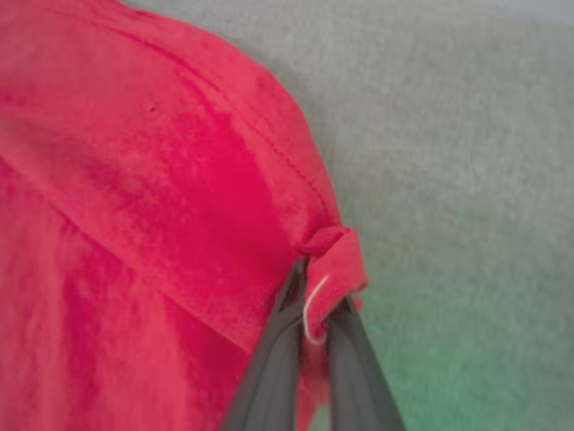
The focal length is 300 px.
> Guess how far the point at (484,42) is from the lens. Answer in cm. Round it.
13 cm.
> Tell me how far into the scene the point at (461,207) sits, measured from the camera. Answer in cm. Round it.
11 cm.
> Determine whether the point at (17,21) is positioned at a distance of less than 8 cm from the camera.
No.
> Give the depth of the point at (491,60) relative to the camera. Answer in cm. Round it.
13 cm.
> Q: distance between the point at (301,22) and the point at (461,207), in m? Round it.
0.12 m.
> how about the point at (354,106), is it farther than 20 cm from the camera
No.
